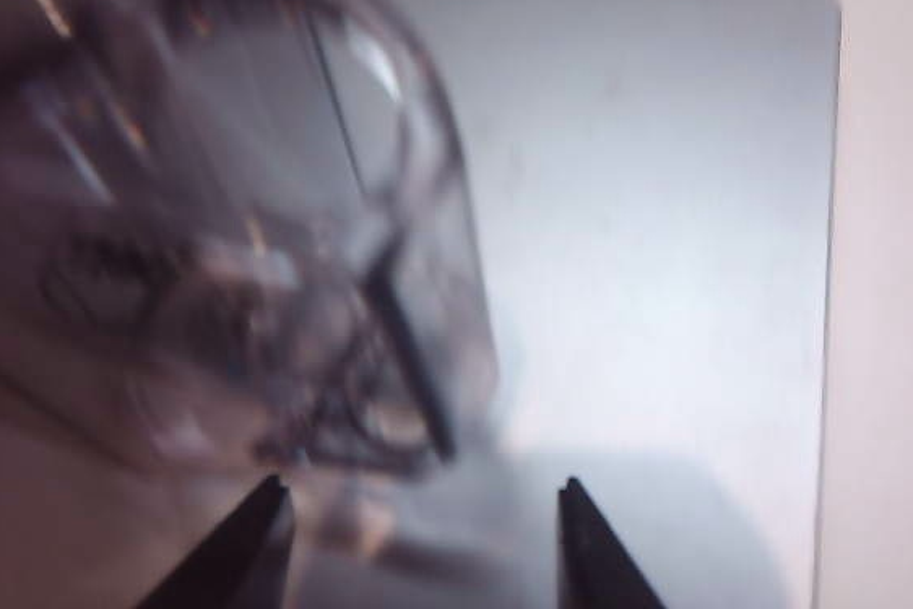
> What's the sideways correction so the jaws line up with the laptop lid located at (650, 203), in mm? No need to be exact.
right by 42
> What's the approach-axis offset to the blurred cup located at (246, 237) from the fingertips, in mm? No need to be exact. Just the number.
86
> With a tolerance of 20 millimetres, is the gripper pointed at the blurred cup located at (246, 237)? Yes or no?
no
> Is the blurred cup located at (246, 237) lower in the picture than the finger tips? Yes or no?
no
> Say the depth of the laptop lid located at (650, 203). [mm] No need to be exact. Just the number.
168
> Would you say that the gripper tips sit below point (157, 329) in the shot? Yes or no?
yes
